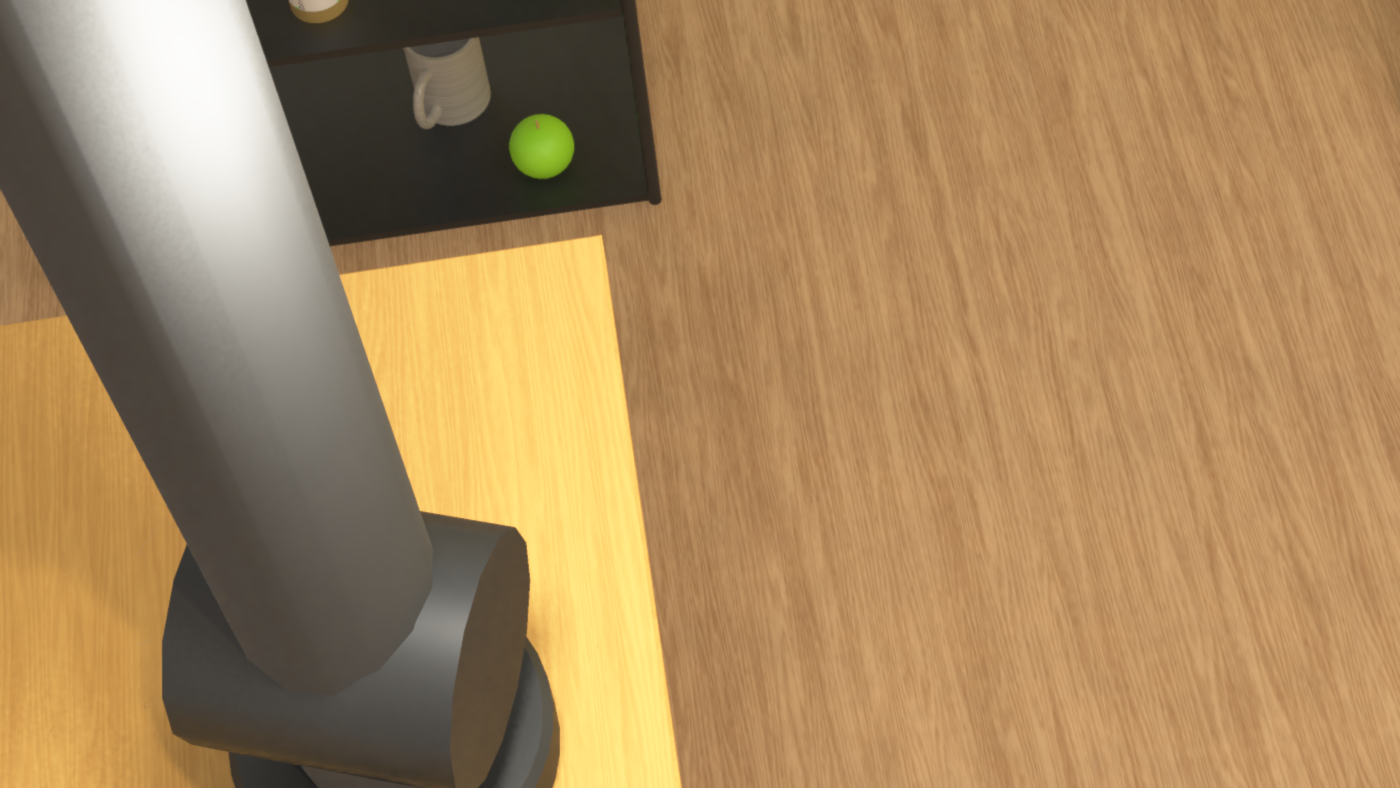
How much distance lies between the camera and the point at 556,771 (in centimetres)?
106.4

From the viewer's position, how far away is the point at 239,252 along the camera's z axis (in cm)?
69.5

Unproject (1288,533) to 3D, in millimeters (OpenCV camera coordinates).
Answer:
(502, 119, 2070)

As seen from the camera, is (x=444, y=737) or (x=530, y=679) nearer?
(x=444, y=737)

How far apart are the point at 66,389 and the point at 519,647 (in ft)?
1.04

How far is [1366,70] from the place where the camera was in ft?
7.62

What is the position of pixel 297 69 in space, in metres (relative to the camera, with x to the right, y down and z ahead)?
(-0.398, -0.321, 2.398)

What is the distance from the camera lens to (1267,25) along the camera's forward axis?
7.744ft

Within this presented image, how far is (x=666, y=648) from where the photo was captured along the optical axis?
205.1 cm

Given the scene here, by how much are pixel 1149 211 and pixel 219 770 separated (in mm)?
1375

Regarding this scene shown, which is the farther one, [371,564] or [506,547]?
[506,547]

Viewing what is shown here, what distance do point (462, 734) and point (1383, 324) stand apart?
4.706ft

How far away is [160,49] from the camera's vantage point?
0.62 m

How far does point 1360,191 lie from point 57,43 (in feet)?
5.99

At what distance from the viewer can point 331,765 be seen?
0.95 metres

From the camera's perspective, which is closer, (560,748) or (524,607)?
(524,607)

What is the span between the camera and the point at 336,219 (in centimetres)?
229.8

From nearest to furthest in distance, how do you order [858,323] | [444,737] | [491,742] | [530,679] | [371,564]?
[371,564] → [444,737] → [491,742] → [530,679] → [858,323]

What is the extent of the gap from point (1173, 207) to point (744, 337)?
0.42m

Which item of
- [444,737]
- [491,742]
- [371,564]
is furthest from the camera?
[491,742]

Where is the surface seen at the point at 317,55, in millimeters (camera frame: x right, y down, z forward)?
(-325, -288, 2064)

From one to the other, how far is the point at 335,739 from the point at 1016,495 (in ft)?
4.08

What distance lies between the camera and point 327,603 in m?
0.87
